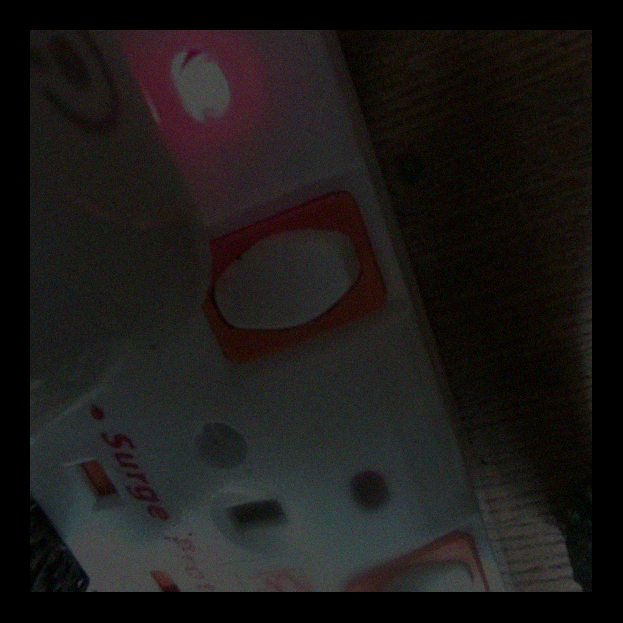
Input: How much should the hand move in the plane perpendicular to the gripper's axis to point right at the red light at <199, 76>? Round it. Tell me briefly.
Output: Shift it 1 inch left and 3 inches up.
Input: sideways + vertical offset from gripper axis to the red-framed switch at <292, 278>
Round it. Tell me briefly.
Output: Translate 0 inches left and 2 inches up.
